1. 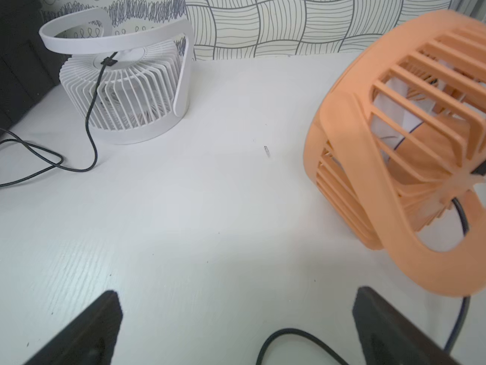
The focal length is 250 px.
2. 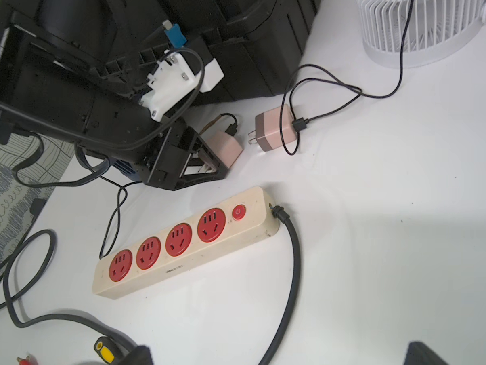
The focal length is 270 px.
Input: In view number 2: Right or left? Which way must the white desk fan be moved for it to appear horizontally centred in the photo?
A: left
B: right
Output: A
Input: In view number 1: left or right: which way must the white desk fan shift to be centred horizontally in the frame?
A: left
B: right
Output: B
